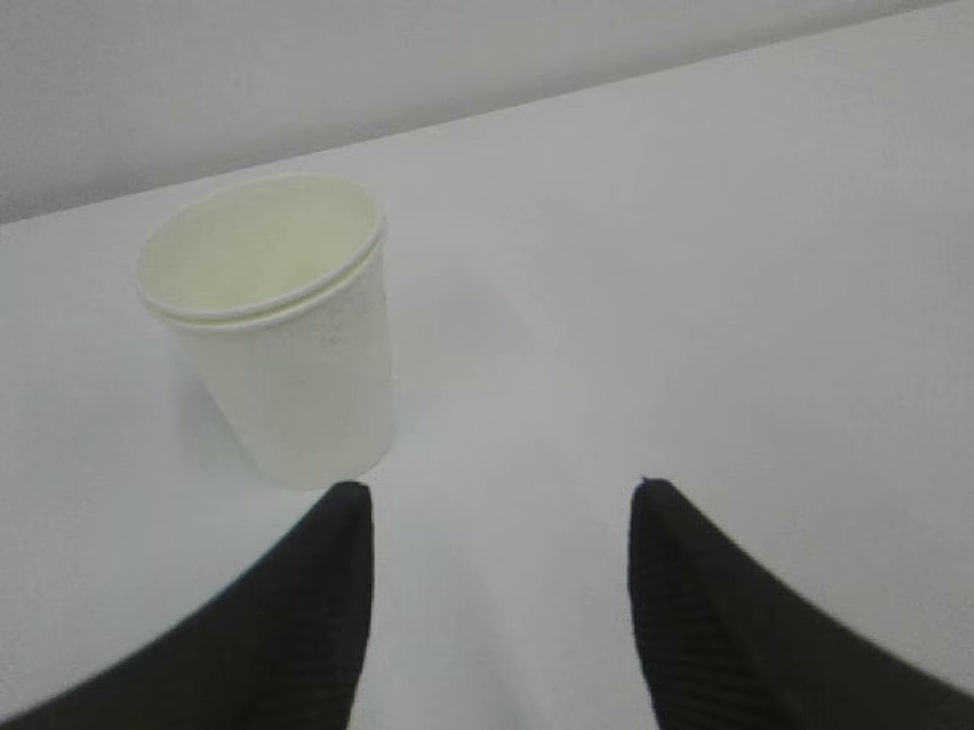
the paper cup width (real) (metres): 0.055
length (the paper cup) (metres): 0.094
